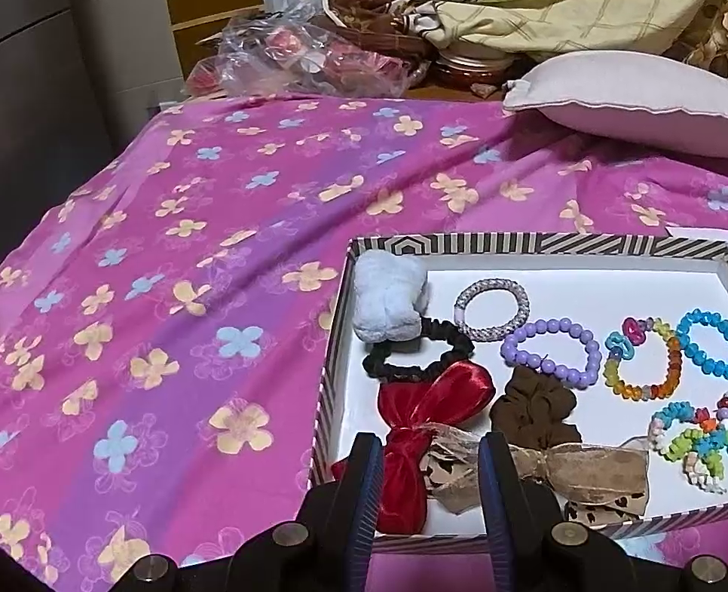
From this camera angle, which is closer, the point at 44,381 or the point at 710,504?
the point at 710,504

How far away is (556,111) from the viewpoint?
45.2cm

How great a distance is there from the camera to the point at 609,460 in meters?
0.20

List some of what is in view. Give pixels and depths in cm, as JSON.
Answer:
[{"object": "red bow", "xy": [426, 425], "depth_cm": 22.9}, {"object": "pale blue scrunchie", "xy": [390, 297], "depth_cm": 28.9}, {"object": "black scrunchie", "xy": [414, 350], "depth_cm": 31.6}, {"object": "brown scrunchie", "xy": [535, 406], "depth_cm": 24.7}, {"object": "white pillow", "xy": [652, 105], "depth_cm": 39.9}]

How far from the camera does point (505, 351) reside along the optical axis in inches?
11.65

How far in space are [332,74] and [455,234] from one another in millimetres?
622

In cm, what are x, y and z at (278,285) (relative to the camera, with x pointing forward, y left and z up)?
(39.1, 7.3, 0.9)

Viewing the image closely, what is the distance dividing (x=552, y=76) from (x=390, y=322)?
0.37 m

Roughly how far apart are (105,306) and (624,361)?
1.500ft

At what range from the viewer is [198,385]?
0.32 metres

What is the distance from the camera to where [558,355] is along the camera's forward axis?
29.5 centimetres

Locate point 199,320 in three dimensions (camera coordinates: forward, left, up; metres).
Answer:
(0.366, 0.136, -0.019)

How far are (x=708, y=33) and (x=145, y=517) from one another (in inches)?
44.31

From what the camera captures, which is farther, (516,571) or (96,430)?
(96,430)

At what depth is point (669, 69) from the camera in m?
0.43

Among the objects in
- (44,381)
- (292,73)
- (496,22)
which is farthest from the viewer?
(292,73)

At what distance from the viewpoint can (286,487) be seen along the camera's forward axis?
0.843 feet

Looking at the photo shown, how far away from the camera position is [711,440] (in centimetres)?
21.7
